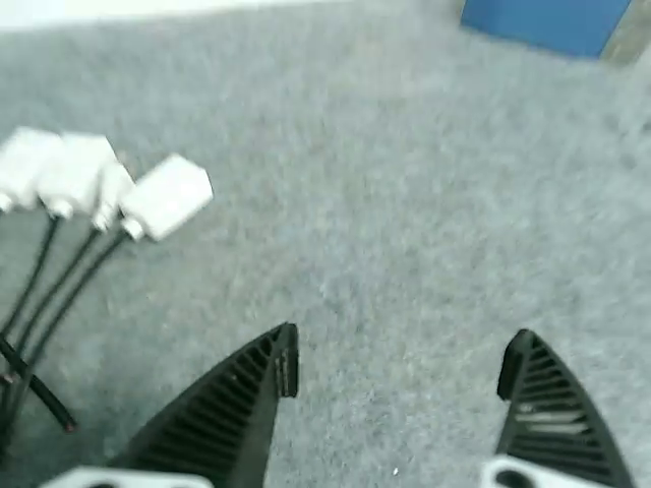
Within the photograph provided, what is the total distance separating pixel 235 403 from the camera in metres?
0.095

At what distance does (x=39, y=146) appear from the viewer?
287 mm

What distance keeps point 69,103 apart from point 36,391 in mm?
219

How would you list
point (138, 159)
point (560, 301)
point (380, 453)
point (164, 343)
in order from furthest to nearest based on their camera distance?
point (138, 159) > point (560, 301) > point (164, 343) > point (380, 453)

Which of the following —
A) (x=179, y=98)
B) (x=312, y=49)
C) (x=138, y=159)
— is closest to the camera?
(x=138, y=159)

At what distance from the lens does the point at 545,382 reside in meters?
0.097

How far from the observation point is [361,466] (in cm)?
21.0

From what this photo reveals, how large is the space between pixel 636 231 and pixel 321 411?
23.1 cm

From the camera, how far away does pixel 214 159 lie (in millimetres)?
315

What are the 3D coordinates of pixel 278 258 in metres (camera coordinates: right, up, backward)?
(-0.036, -0.008, -0.270)

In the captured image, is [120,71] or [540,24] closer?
[120,71]

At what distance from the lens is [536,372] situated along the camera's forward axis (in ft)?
0.329

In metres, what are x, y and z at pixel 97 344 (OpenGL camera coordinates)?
(-0.122, -0.050, -0.233)

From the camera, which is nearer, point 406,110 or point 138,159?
point 138,159

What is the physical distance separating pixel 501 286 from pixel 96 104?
31.1 centimetres

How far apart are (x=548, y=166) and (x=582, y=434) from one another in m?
0.280

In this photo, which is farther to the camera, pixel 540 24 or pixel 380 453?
pixel 540 24

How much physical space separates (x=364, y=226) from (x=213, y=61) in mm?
203

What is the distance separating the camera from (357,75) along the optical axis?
374 mm

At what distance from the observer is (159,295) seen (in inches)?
9.89

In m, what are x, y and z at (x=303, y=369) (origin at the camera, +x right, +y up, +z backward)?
(-0.018, -0.063, -0.233)

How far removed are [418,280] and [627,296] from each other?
12.2cm

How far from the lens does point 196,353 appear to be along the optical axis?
23.3 cm
